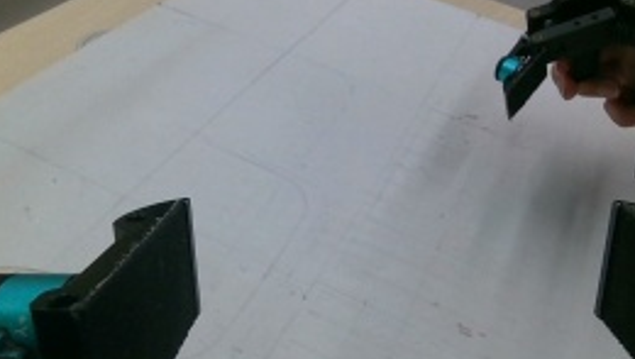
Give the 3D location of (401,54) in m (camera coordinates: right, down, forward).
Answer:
(0.077, -0.112, 0.481)

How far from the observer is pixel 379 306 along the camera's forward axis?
0.29 m

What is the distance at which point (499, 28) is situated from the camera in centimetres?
54.6

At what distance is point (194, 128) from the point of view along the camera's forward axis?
0.38 metres

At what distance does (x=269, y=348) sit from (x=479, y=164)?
0.21m

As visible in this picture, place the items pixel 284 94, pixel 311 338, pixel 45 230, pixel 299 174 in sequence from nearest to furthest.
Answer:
pixel 311 338 < pixel 45 230 < pixel 299 174 < pixel 284 94

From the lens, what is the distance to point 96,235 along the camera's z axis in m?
0.30

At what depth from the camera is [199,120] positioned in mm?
383

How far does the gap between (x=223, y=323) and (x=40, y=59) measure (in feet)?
0.91

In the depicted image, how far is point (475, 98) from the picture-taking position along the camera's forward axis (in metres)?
0.45

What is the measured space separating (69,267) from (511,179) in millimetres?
290

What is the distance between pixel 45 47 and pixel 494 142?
36.3cm

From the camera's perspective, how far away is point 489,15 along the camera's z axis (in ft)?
1.96

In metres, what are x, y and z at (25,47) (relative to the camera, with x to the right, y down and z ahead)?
(-0.229, -0.103, 0.434)

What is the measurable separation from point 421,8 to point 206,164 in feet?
1.04

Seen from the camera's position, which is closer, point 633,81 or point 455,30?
point 633,81

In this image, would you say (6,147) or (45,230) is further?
(6,147)

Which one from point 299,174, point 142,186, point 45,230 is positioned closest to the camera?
point 45,230

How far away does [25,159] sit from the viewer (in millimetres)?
336

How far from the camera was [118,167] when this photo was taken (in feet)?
1.12

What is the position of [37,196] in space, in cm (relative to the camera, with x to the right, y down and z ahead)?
(-16.2, 1.0, 31.6)

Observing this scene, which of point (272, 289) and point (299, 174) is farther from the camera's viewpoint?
point (299, 174)

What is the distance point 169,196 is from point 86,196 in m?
0.05
